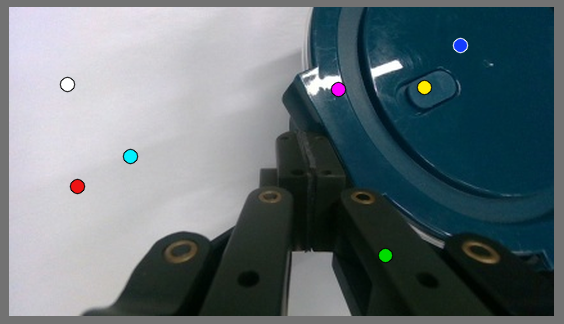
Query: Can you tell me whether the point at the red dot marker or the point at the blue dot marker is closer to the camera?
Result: the point at the blue dot marker
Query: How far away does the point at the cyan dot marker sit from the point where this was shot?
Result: 5.6in
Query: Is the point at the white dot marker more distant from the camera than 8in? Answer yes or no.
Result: no
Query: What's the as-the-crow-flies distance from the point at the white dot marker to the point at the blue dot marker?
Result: 7.4in
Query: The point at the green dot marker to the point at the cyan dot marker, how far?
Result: 5.2in
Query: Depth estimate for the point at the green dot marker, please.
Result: 2.2in
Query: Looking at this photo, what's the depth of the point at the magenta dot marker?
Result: 4.0in
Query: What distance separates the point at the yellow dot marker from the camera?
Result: 4.1in
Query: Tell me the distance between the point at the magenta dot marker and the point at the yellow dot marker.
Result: 1.3in
